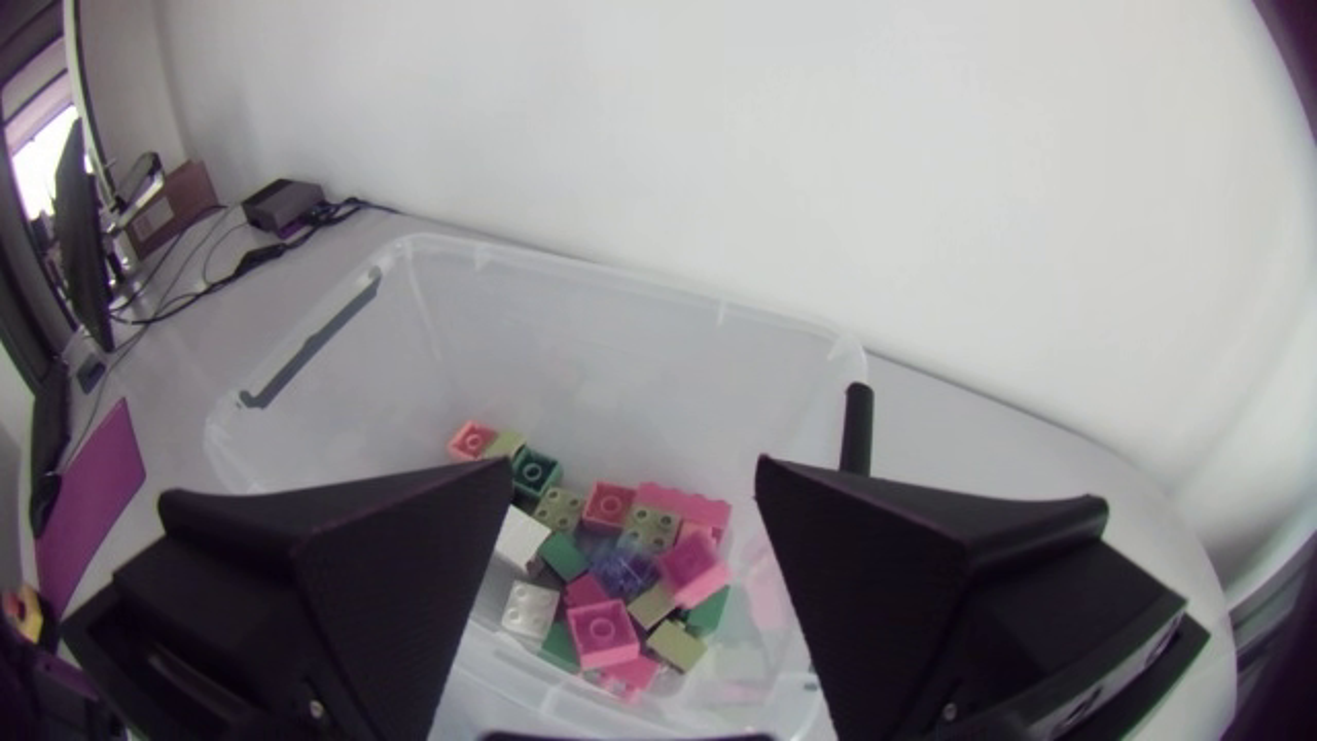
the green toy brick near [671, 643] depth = 22.6 cm.
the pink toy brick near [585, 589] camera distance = 25.0 cm.
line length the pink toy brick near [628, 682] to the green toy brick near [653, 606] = 4.9 cm.
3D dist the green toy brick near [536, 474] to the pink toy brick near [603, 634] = 14.3 cm.
